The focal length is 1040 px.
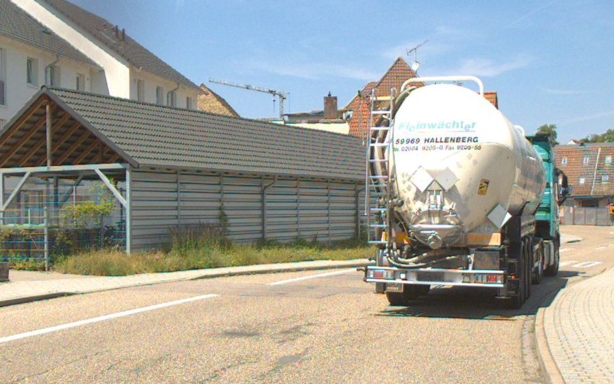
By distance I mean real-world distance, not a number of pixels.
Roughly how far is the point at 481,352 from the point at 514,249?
6497 mm

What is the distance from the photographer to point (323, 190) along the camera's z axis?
130ft

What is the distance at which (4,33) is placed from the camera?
41.2 meters

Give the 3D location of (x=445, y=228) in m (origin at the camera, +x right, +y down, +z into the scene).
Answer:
(2.22, 0.56, 16.65)

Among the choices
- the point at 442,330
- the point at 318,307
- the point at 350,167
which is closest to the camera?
the point at 442,330

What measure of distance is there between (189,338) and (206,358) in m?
2.09

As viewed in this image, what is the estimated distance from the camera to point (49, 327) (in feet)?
48.6

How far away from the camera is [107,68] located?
5077 centimetres

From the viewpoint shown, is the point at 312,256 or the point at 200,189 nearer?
the point at 200,189

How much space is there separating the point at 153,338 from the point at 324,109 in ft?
220

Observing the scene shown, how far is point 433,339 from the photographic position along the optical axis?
542 inches

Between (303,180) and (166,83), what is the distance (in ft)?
65.3

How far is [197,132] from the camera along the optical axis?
34126 millimetres

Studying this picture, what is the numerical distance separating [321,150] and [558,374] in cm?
3258

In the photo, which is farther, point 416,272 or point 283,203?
point 283,203

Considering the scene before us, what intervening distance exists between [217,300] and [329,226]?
20.0 metres

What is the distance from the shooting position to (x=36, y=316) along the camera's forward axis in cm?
1635

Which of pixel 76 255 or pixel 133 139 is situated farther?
pixel 133 139

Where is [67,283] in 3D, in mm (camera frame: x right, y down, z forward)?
(-5224, 1894, 22514)

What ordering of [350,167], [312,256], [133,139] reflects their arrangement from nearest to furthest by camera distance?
[133,139] → [312,256] → [350,167]

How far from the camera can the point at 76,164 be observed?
34.0m

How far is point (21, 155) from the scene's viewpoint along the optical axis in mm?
31627

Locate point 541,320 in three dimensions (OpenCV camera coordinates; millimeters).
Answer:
(3488, 1826, 15507)
